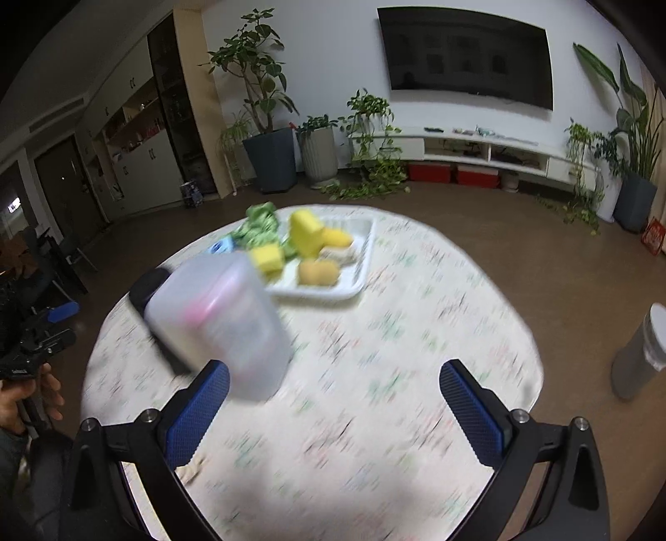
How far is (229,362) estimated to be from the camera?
195 millimetres

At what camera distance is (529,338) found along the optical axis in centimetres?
23.3

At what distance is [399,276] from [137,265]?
85.24 inches

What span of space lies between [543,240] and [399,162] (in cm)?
110.5

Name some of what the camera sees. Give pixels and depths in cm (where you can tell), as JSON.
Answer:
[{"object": "green cloth", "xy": [258, 227], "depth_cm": 39.0}, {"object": "grey cylinder", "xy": [639, 354]}, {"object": "white tray", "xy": [361, 266], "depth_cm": 33.4}]

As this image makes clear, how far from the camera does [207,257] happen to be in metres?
0.227

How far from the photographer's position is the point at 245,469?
0.600 feet

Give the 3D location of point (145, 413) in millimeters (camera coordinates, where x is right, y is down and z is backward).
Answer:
(-64, 42, -62)

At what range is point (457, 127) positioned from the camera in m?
1.531

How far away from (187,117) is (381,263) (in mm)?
2644

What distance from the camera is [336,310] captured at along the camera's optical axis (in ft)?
1.045

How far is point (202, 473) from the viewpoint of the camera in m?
0.177

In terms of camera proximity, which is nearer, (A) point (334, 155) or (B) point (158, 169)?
(A) point (334, 155)

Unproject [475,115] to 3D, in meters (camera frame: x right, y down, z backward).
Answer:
(1.092, -1.335, -1.403)

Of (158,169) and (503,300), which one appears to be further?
(158,169)

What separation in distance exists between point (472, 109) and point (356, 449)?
2.190m

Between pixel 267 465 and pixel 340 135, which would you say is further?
pixel 340 135

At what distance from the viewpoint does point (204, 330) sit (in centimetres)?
17.0
